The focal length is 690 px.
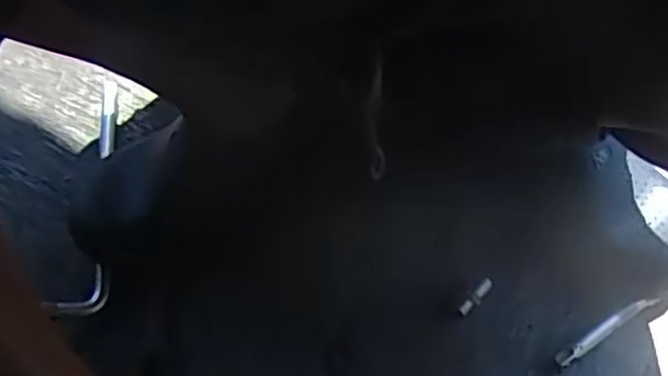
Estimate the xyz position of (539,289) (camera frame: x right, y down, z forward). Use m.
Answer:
(0.179, 0.088, 0.599)

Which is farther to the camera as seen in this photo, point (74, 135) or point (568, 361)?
point (74, 135)

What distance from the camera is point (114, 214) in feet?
2.021

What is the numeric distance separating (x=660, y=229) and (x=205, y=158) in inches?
15.67

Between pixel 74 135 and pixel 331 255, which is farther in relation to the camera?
pixel 74 135

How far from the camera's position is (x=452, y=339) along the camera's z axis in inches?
23.20

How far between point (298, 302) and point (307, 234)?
0.061 meters

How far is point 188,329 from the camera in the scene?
602 millimetres

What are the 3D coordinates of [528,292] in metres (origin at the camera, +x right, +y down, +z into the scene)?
(0.170, 0.091, 0.599)

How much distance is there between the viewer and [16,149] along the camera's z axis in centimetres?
70.5

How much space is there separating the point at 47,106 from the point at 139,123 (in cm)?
11.0

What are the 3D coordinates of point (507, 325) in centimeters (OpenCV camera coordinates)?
(15.0, 11.8, 59.4)

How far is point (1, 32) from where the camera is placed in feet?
1.272

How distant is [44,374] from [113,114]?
0.391m

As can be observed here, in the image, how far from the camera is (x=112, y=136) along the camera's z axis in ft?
2.292

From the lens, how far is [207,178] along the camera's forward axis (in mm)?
622

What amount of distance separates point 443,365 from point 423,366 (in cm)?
1.7

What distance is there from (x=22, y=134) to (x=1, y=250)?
0.375m

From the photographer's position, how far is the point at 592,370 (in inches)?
22.80

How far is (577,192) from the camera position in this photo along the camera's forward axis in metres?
0.606

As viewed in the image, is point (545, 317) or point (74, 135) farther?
point (74, 135)
